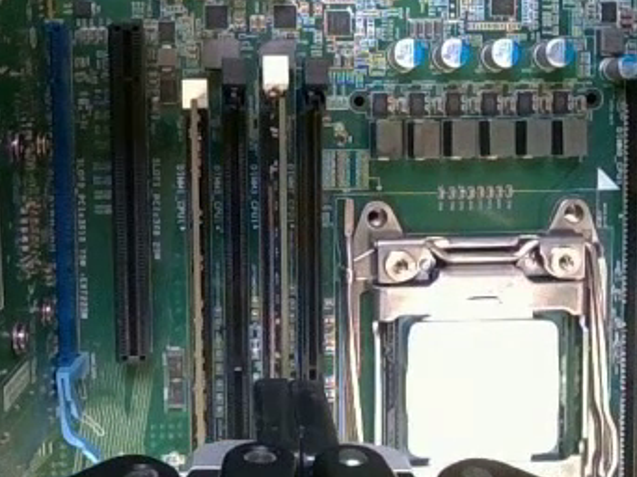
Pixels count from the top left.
[request] For this photo, is the spot at pixel (2, 412) or the spot at pixel (509, 81) closer to the camera?
a. the spot at pixel (2, 412)
b. the spot at pixel (509, 81)
[reply] a
[request] Length of the straight line joining the spot at pixel (509, 81) and the spot at pixel (526, 49)?
[reply] 1.0 cm.
[request] Judging from the image, how far is the spot at pixel (580, 36) from the spot at pixel (460, 360)?
a. 9.6 cm
b. 4.4 cm
c. 21.2 cm
d. 46.4 cm
[reply] a
[request] Looking at this photo, what's the depth of the spot at pixel (580, 36)?
a. 9.8 cm
b. 21.1 cm
[reply] b
